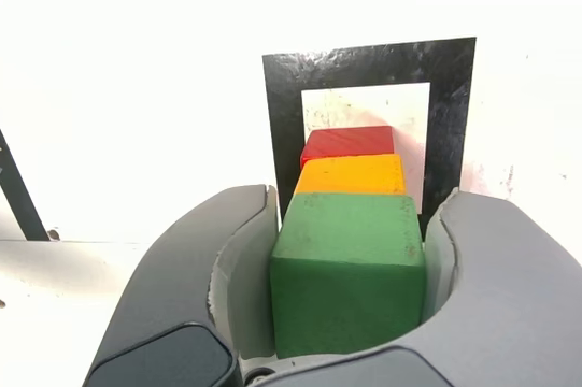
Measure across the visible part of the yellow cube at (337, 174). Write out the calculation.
Actual span ≈ 3.9 cm
Edge pixels: (301, 174), (402, 174)
Apparent span = 402 - 301 = 101 px
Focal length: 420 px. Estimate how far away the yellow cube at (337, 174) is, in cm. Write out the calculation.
Distance from the camera = focal length × actual span / apparent span = 420 × 3.9 / 101 = 16.2 cm
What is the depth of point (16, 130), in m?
0.26
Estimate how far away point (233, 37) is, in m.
0.20
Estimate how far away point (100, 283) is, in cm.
30.9
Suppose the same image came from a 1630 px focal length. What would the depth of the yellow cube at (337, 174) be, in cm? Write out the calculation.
Distance from the camera = focal length × actual span / apparent span = 1630 × 3.9 / 101 = 62.9 cm
